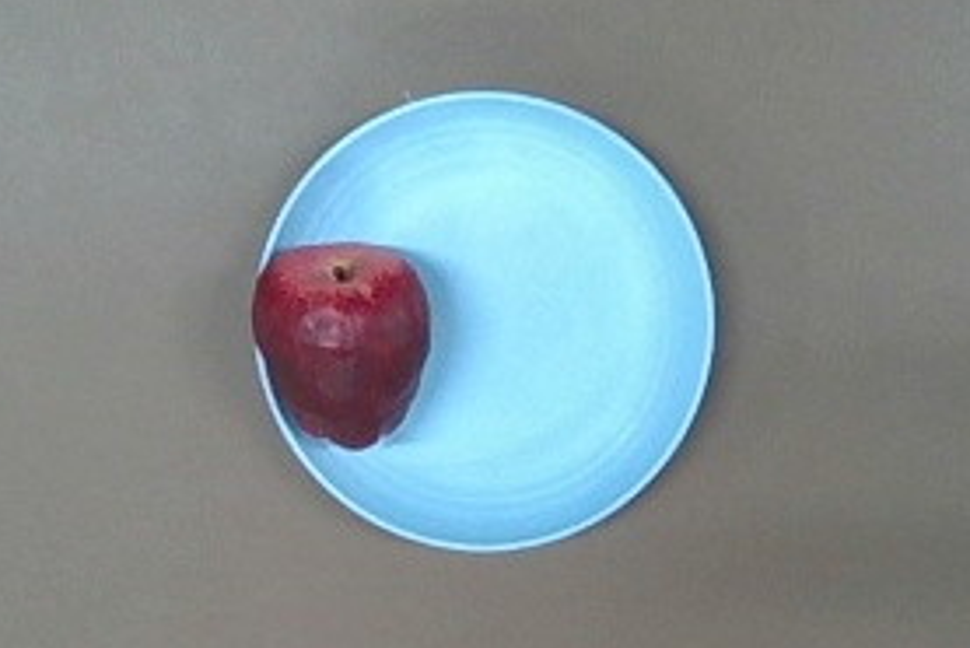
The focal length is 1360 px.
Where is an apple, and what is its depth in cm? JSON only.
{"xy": [348, 338], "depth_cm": 54.8}
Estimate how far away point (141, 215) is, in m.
0.61
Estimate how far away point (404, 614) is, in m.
0.64
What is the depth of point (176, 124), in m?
0.60
